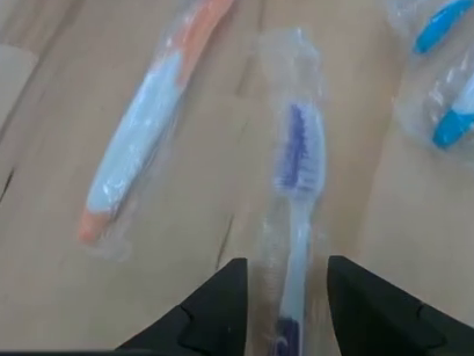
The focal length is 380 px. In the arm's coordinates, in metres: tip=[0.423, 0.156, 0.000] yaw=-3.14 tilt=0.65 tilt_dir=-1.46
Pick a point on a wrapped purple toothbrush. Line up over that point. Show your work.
Wrapped purple toothbrush: pixel (292, 210)
Where the gripper would land: (292, 270)
Error right in the image ≈ 0.001 m
Error up in the image ≈ 0.019 m
Image right, in the arm's axes = (cos(yaw), sin(yaw)) = (cos(-3.14), sin(-3.14)) = (-1.000, -0.002)
Image up, in the arm's axes = (-sin(yaw), cos(yaw)) = (0.002, -1.000)
Move = error right × image right + error up × image up = 0.001 × (-1.000, -0.002) + 0.019 × (0.002, -1.000) = (-0.001, -0.019) m
Goal = tip + move = (0.423, 0.156) + (-0.001, -0.019) = (0.422, 0.137) m
Length of the move = √((-0.001)² + (-0.019)²) = 0.019 m
Lined up already (within 0.02 m)? 0.019 < 0.02, so yes
